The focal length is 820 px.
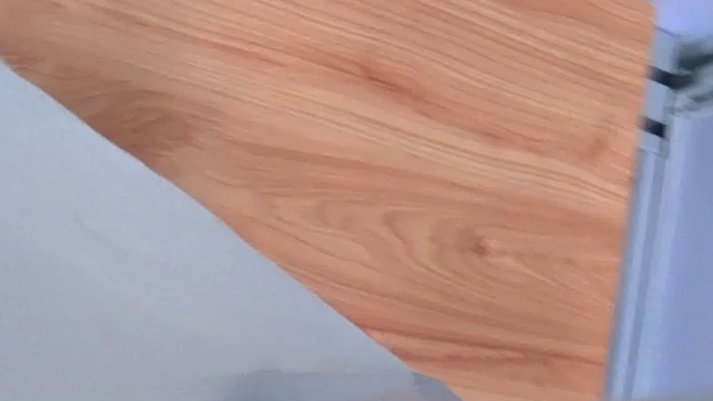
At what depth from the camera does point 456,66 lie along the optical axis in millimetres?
398

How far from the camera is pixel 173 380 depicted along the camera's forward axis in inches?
11.49

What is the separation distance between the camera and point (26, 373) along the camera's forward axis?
283mm

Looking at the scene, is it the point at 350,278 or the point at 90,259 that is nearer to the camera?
the point at 90,259

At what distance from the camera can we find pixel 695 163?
478 millimetres

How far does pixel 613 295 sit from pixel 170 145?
0.23 meters

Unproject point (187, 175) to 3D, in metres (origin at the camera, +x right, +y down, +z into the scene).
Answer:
(-0.069, -0.009, 0.339)

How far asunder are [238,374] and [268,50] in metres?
0.14

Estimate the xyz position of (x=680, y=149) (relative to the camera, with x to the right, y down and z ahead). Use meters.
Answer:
(0.187, -0.029, 0.480)

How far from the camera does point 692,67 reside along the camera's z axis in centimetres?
47.7

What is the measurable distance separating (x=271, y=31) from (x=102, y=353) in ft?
0.52

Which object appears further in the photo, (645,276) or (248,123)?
(645,276)

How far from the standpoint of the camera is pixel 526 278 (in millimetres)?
398

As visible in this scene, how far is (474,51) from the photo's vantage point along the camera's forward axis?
403 mm

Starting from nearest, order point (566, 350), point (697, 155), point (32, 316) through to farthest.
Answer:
point (32, 316)
point (566, 350)
point (697, 155)

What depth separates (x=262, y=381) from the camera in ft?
0.99

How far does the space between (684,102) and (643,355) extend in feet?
0.48

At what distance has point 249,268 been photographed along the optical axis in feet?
1.07

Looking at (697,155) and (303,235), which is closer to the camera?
(303,235)

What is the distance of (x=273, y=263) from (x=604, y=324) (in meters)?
0.18

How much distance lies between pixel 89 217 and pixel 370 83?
5.62 inches

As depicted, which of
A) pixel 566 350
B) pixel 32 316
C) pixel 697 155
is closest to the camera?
pixel 32 316

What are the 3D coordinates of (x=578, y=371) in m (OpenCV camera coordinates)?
(0.111, 0.086, 0.403)
